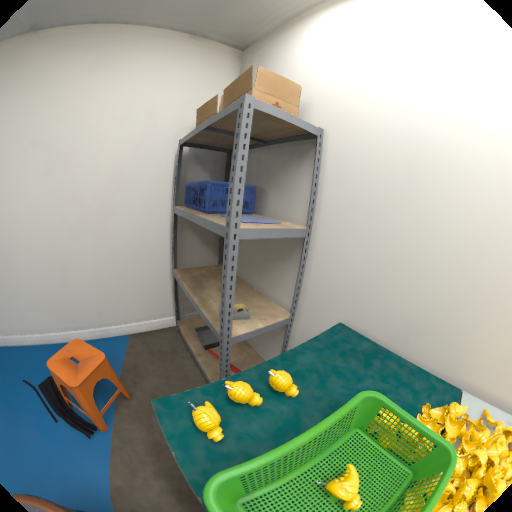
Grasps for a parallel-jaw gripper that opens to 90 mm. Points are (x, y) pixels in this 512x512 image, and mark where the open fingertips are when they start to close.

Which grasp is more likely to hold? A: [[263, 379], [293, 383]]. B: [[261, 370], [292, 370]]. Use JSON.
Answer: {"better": "A", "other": "misses"}

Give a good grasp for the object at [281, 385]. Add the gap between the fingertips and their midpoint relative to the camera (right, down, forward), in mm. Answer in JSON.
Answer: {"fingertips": [[272, 391], [292, 379]], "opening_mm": 69, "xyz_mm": [67, 317, 435]}

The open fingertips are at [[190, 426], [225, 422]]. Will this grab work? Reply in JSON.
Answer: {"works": true}

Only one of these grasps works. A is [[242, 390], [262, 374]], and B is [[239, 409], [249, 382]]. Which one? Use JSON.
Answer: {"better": "B", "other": "finger_hits_object"}

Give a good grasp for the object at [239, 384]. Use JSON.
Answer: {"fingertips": [[233, 405], [253, 387]]}

